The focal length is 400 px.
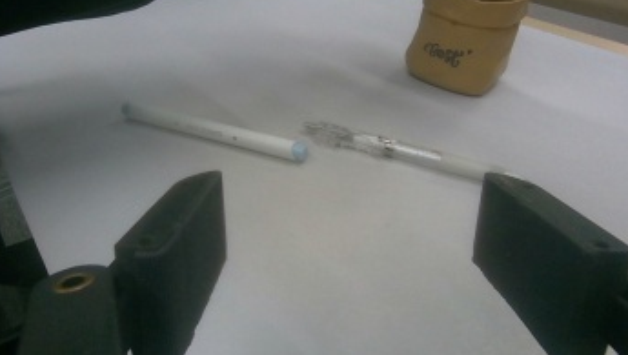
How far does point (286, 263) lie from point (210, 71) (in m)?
0.222

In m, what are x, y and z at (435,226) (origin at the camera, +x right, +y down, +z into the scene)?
(0.068, 0.027, 0.221)

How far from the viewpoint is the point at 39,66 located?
0.356 meters

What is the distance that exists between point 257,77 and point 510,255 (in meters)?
0.298

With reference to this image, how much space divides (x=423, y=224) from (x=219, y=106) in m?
0.183

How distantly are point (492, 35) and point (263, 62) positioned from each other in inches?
7.76

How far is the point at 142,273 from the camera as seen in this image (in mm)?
65

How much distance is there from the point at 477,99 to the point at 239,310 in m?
0.256

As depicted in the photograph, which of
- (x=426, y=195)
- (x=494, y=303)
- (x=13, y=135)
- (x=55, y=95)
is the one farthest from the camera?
(x=55, y=95)

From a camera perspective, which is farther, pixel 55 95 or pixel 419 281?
pixel 55 95

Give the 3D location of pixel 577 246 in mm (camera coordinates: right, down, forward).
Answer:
(46, 12, 69)

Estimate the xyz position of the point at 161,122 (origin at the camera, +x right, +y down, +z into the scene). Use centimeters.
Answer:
(-11.0, -3.9, 28.4)

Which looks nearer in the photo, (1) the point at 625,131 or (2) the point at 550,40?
(1) the point at 625,131

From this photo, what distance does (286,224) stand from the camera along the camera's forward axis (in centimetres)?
22.1

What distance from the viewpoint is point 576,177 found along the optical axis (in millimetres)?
254

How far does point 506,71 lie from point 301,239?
27.3cm

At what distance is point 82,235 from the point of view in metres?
0.213

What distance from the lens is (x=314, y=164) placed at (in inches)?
10.25

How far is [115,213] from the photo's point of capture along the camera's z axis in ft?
0.738

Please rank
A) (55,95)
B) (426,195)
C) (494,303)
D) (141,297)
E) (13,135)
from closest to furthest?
(141,297) → (494,303) → (426,195) → (13,135) → (55,95)

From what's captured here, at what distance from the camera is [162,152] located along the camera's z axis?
26.8 cm

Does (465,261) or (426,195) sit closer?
(465,261)

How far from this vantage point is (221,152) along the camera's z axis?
0.882 feet
